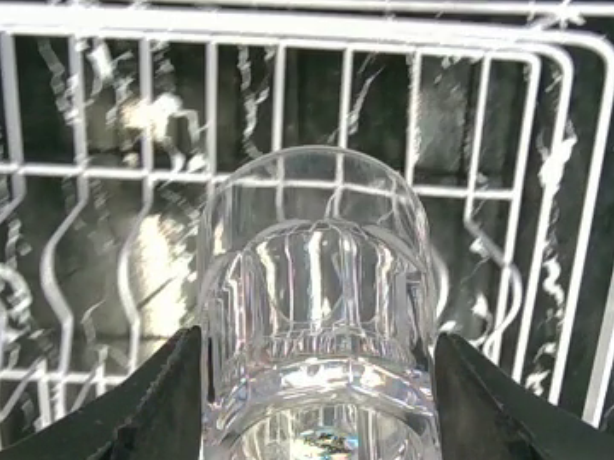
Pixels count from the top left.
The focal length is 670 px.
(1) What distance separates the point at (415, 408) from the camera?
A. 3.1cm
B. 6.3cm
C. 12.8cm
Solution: C
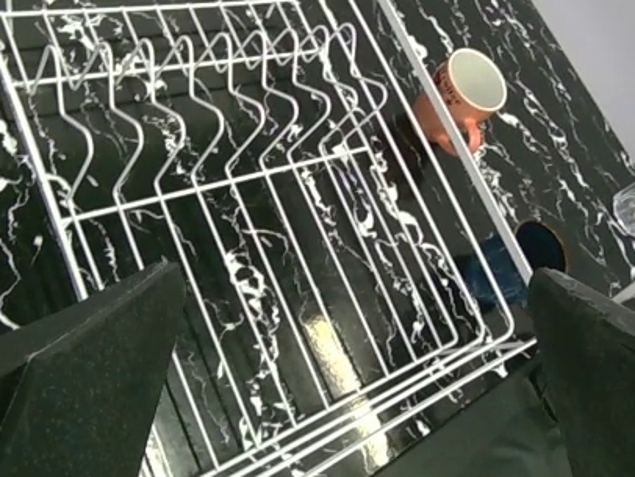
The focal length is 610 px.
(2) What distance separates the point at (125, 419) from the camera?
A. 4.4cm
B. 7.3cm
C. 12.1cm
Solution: C
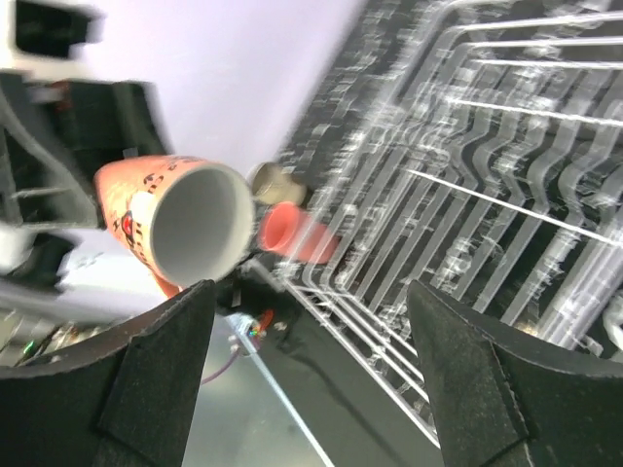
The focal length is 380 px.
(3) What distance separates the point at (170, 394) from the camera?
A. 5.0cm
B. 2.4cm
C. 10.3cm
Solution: C
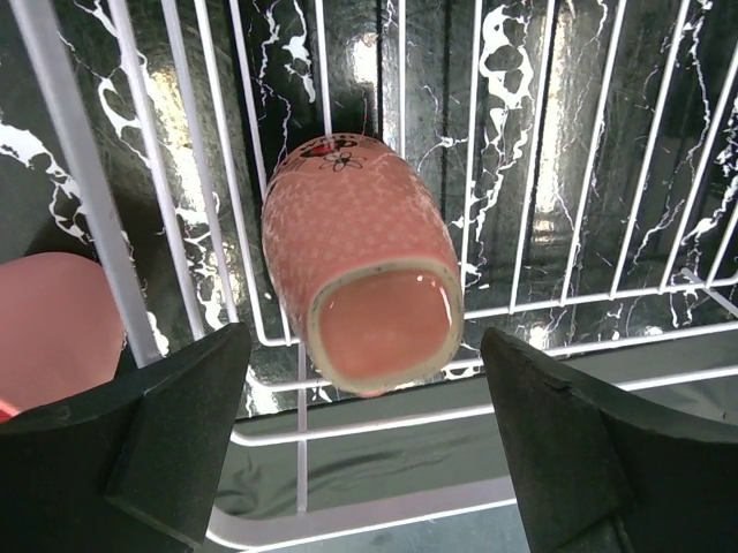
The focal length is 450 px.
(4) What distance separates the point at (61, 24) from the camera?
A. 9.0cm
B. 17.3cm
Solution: B
